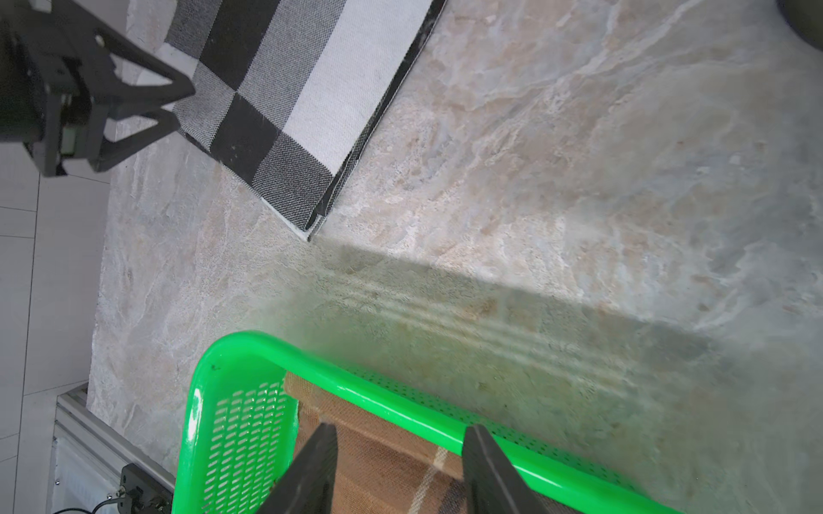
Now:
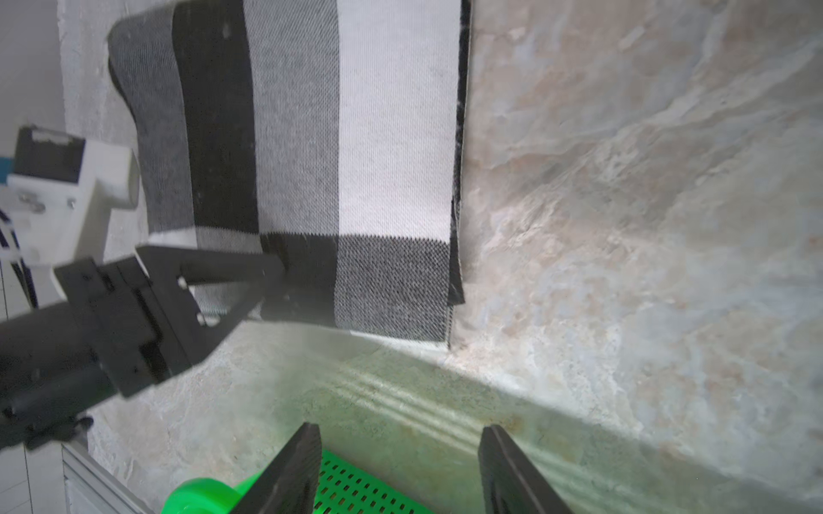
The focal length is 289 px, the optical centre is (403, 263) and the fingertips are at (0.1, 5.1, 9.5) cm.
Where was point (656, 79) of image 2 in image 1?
[580, 45]
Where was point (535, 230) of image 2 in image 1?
[504, 152]
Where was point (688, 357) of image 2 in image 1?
[611, 233]
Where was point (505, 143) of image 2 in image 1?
[482, 92]
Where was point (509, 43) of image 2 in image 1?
[485, 25]
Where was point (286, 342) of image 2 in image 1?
[302, 264]
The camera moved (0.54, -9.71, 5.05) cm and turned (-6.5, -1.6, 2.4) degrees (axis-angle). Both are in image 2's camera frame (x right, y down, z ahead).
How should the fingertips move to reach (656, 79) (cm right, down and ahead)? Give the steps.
Same point in image 1: (580, 45)
Lens distortion: small, but non-square pixels can throw off triangulation
Depth ≈ 14.5 cm
Right of the camera ≈ 12.7 cm
Down from the camera ≈ -8.7 cm
Offset = (right, down, depth) - fingertips = (12.7, -8.7, 14.5) - (0.1, 5.1, 9.5) = (12.6, -13.8, 5.0) cm
Between the fingers? no
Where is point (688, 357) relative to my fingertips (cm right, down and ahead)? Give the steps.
Same point in image 1: (611, 233)
Lens distortion: small
Corrected for the turn = (611, 233) rotated by (6.5, 1.6, -2.4) degrees = (626, 189)
Shift in y = 189 - 357 = -168 px
Pixels from centre = 189 - 263 = -74 px
Depth = (focal length × move down - pixels from centre × move ahead) / shift = (289 × (-9.71) - (-74) × 5.05) / (-168) = (-2806.19 - (-373.7)) / (-168) = -2432.49 / (-168) = 14.5 cm
Right of the camera ≈ 14.4 cm
Down from the camera ≈ 4.4 cm
Offset = (right, down, depth) - fingertips = (14.4, 4.4, 14.5) - (0.1, 5.1, 9.5) = (14.3, -0.7, 5.0) cm
Between the fingers? no
